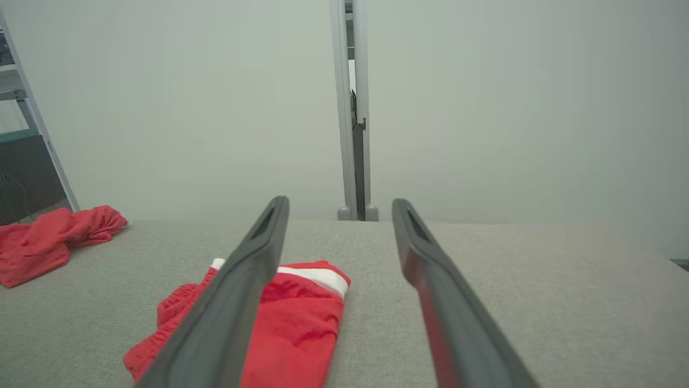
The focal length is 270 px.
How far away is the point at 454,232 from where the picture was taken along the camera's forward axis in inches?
16.29

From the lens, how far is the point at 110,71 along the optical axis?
0.75 metres

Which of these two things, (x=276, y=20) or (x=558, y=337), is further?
(x=276, y=20)

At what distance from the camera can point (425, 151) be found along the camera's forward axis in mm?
723

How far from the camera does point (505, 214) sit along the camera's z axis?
2.476 feet

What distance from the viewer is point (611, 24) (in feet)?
1.80

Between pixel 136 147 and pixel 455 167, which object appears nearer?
pixel 455 167

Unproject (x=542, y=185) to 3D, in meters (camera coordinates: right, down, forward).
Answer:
(0.544, -0.016, 0.706)

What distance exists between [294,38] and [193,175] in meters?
0.53

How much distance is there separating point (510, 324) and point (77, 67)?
3.941 feet

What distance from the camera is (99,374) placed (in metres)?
0.22

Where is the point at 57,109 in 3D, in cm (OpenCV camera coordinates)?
(-94.0, -26.7, 81.9)

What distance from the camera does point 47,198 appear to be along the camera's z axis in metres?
1.71

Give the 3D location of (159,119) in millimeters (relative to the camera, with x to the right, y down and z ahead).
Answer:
(-557, -217, 785)

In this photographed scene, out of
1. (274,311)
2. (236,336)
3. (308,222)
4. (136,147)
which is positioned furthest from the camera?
(136,147)

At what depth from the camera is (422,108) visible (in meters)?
0.68

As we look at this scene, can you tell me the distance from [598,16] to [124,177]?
4.585ft

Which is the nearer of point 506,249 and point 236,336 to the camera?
point 236,336

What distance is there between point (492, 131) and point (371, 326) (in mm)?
625

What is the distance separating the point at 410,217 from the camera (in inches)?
3.73

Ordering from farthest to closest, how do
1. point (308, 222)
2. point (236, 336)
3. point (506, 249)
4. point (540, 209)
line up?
1. point (540, 209)
2. point (308, 222)
3. point (506, 249)
4. point (236, 336)

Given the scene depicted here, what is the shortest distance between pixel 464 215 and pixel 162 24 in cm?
99.0

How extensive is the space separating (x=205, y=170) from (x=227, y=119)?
0.19m
